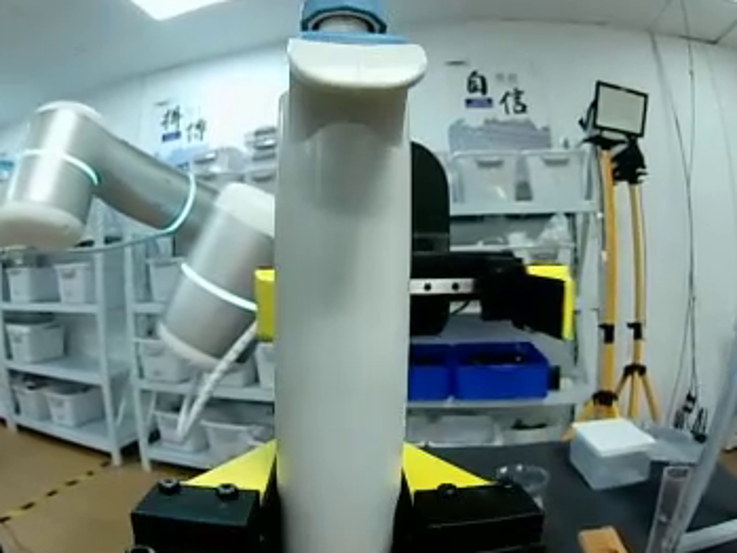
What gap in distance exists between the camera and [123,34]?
2197mm

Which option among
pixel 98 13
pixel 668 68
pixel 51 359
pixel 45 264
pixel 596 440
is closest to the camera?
pixel 596 440

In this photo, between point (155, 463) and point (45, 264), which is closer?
point (155, 463)

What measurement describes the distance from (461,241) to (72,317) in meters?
2.782

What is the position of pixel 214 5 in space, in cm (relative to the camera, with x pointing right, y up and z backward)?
(-85.1, 155.6, -209.0)

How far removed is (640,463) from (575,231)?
183.2 cm

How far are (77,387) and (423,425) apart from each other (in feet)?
7.724

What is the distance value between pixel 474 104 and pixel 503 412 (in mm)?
1716

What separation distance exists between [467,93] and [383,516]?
262.9 cm

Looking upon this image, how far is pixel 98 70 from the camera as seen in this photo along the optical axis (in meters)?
2.556

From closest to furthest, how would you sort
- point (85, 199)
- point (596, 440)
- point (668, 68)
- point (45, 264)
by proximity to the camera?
point (85, 199)
point (596, 440)
point (668, 68)
point (45, 264)

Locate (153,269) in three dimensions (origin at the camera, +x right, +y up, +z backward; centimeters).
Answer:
(-115.4, 4.4, -220.0)

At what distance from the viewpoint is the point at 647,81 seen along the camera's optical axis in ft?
7.258

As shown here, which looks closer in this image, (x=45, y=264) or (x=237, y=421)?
(x=237, y=421)

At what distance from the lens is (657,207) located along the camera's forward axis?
2198 mm

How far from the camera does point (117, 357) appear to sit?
250.7cm

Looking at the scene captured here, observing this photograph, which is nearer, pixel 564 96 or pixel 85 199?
pixel 85 199

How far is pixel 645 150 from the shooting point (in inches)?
87.33

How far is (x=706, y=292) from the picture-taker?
7.026 feet

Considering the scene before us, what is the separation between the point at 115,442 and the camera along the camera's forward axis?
2.170 meters

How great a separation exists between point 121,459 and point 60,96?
2.853 meters

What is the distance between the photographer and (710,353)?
6.978ft

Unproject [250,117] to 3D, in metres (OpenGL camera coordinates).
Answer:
(-0.734, 1.010, -2.616)
